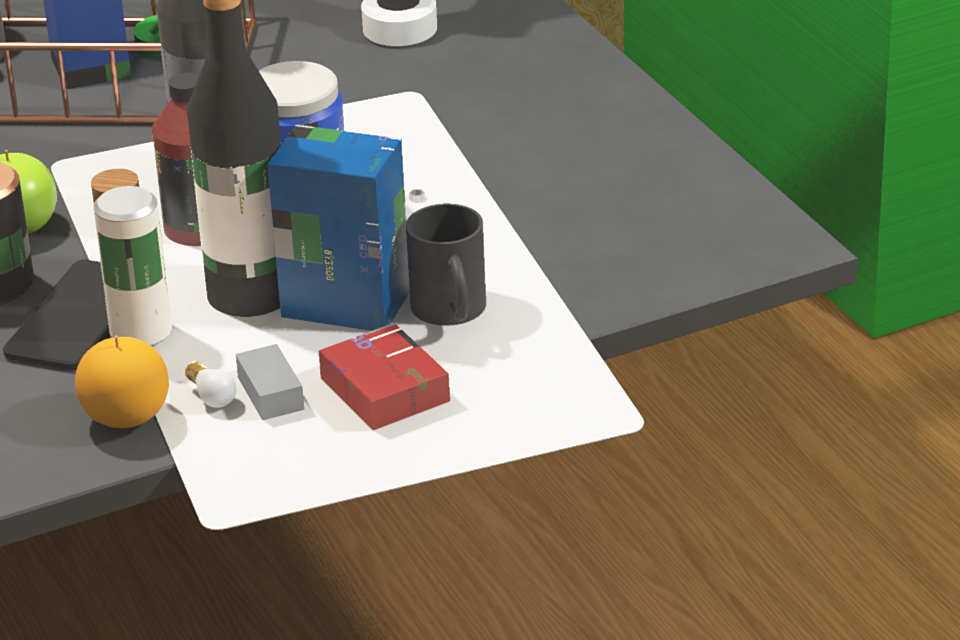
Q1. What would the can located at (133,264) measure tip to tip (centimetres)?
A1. approximately 13 cm

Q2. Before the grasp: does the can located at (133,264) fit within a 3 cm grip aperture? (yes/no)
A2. no

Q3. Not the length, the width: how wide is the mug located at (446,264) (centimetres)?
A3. approximately 6 cm

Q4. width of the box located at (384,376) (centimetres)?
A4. approximately 8 cm

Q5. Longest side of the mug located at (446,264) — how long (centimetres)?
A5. approximately 11 cm

